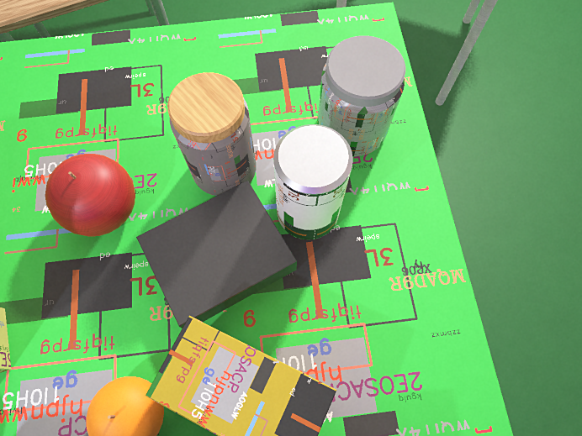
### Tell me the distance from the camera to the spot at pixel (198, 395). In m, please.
about 0.340 metres

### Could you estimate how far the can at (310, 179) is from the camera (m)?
about 0.364 metres

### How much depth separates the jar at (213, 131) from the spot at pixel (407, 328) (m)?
about 0.062 metres

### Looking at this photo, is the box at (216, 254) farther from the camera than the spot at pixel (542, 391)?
no

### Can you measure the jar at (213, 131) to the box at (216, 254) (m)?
about 0.121 metres

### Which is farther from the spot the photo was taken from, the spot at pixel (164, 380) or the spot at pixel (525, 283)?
the spot at pixel (525, 283)

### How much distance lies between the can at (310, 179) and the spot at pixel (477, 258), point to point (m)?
about 1.105 metres

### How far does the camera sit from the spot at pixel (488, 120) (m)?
about 1.498 metres

